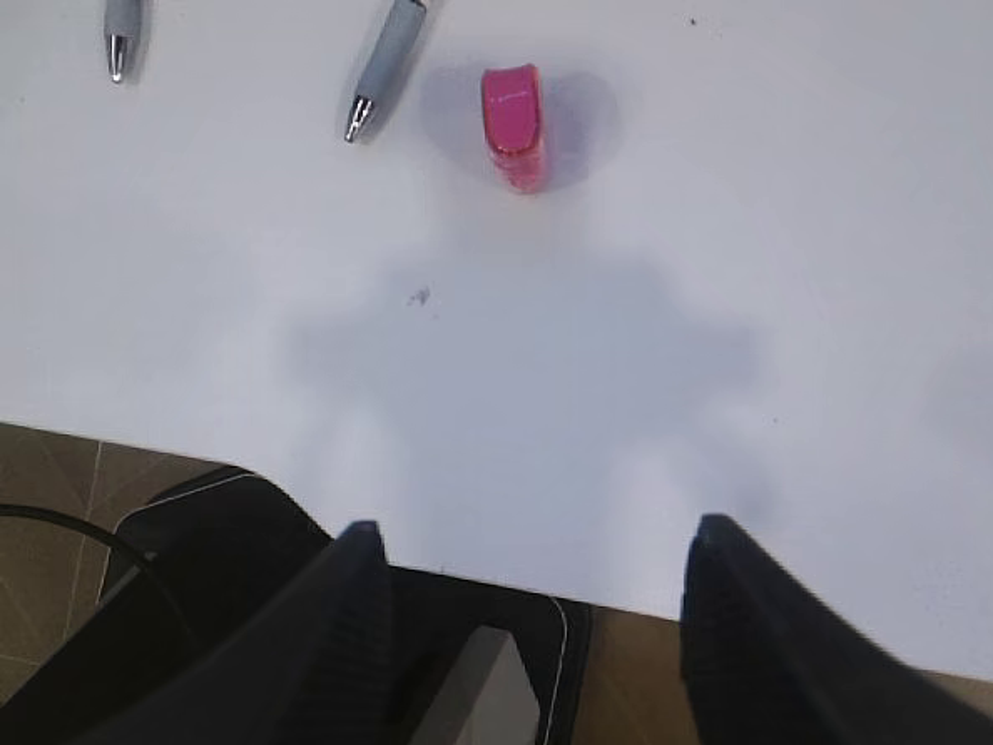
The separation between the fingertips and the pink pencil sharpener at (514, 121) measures 17.6 centimetres.
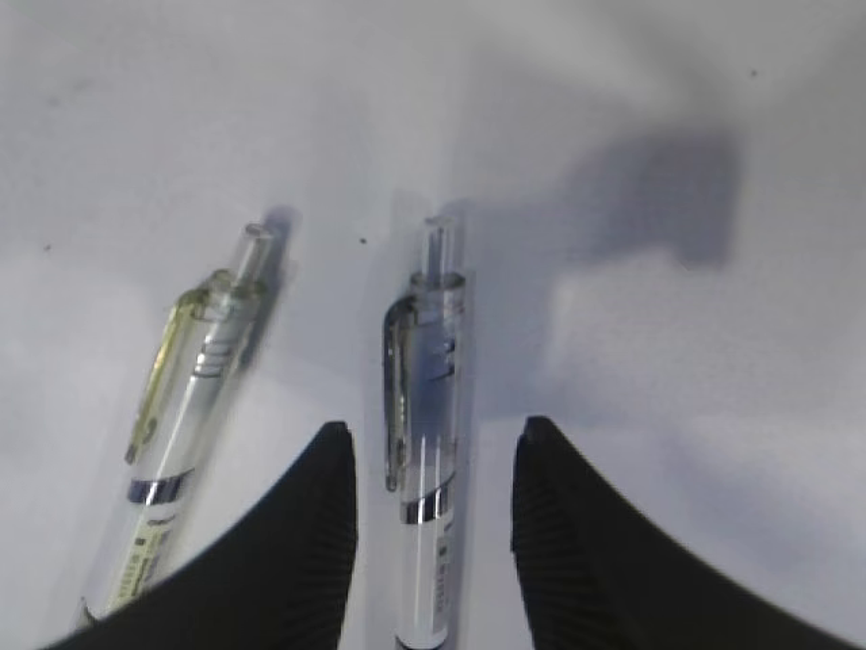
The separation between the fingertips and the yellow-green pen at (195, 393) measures 4.8 centimetres.
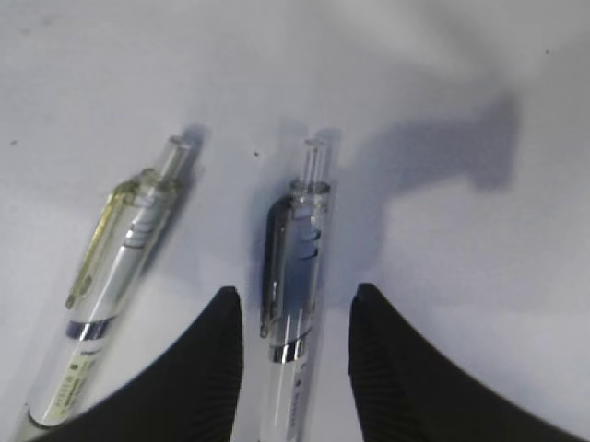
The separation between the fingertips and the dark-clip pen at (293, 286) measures 0.3 centimetres.
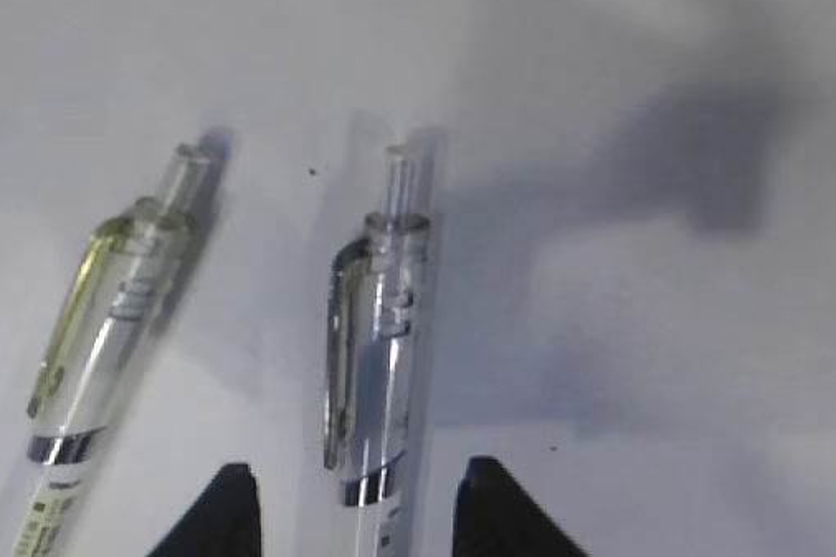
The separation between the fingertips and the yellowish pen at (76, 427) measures 5.5 centimetres.
